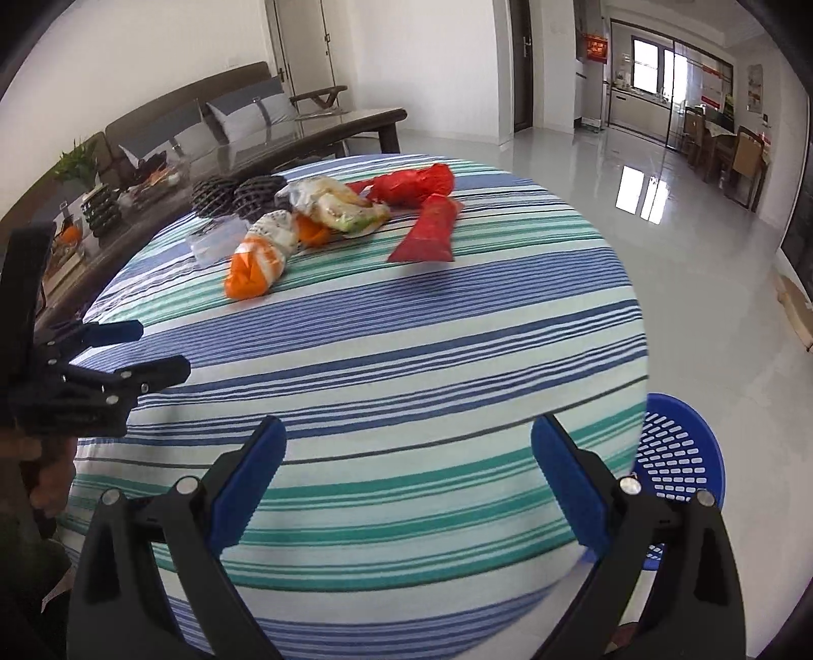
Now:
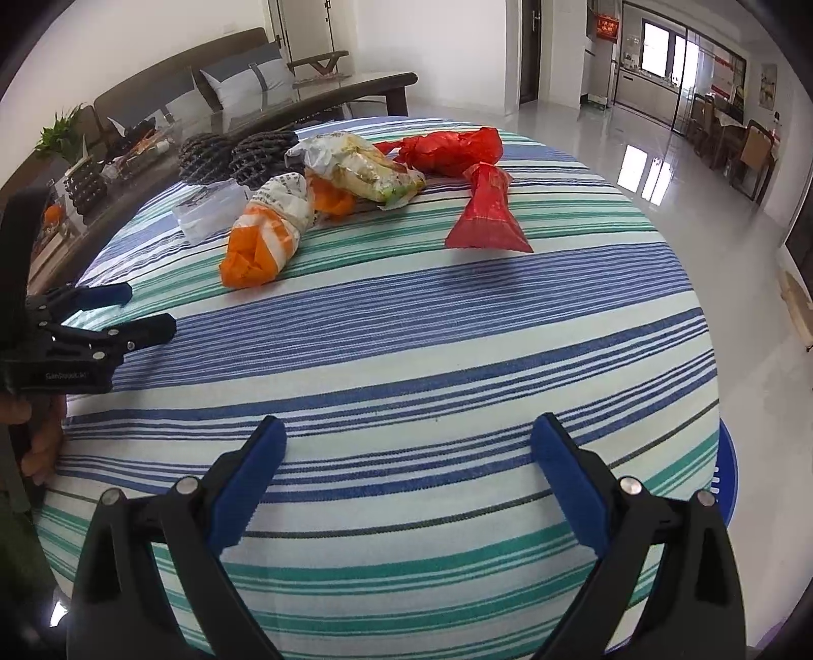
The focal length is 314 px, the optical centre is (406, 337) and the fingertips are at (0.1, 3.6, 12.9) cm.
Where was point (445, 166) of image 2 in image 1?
[407, 199]
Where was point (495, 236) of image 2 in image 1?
[426, 252]
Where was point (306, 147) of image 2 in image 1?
[290, 190]
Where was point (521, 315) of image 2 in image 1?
[448, 311]
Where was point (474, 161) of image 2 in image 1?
[429, 193]
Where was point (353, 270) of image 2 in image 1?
[325, 285]
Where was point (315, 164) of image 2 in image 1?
[298, 203]
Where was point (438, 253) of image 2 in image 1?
[391, 269]
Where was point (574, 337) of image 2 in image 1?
[492, 326]
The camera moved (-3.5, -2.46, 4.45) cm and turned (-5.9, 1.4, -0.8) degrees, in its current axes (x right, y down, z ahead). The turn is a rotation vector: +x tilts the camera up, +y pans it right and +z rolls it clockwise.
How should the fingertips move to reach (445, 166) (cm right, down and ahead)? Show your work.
Same point in image 1: (407, 199)
Lens distortion: too large to triangulate
Depth by eye ≈ 22.3 cm
Right of the camera ≈ 3.1 cm
Down from the camera ≈ -13.7 cm
Offset = (right, down, depth) − fingertips = (3.1, -13.7, 22.3) − (0.1, 3.6, 12.9) = (3.0, -17.3, 9.4) cm
Is that point where the fingertips would close? no
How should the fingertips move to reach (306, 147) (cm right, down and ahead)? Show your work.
Same point in image 1: (290, 190)
Lens distortion: too large to triangulate
Depth by eye ≈ 17.1 cm
Right of the camera ≈ -6.6 cm
Down from the camera ≈ -12.4 cm
Offset = (right, down, depth) − fingertips = (-6.6, -12.4, 17.1) − (0.1, 3.6, 12.9) = (-6.7, -16.0, 4.2) cm
Is that point where the fingertips would close? no
